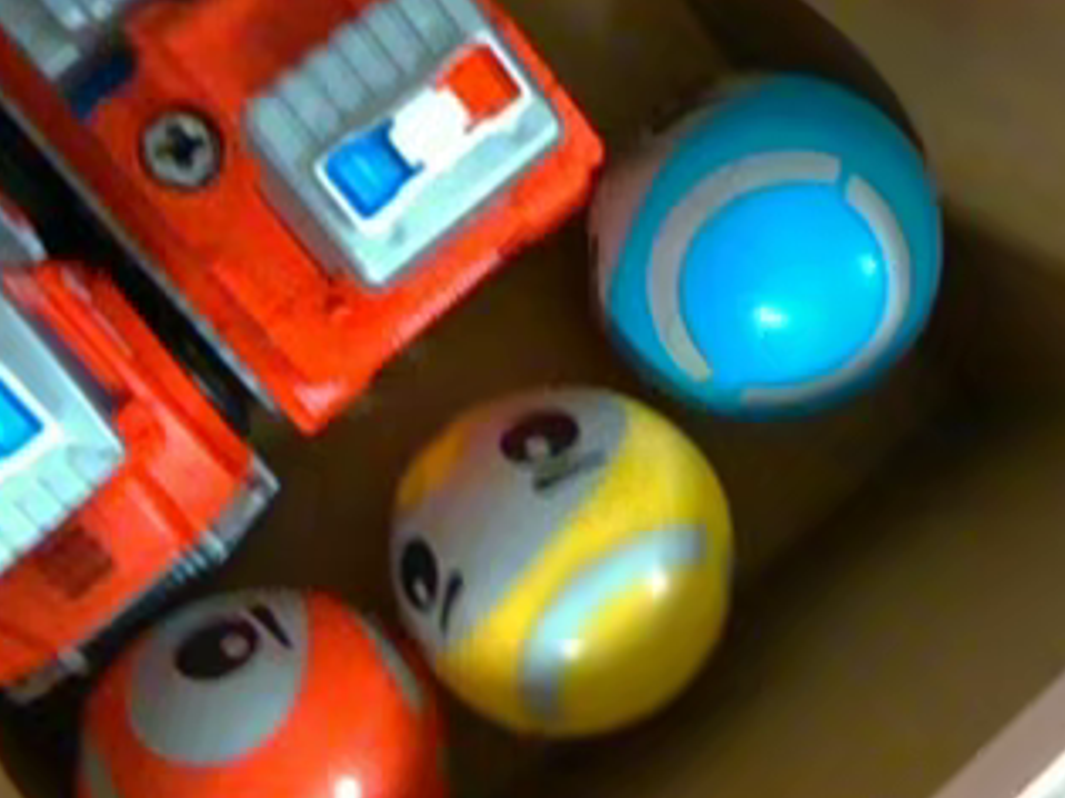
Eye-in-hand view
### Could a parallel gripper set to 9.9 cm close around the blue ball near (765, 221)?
Yep

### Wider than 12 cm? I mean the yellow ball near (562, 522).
Nope

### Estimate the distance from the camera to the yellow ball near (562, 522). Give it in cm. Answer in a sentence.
In camera coordinates, the yellow ball near (562, 522) has a depth of 16.6 cm.

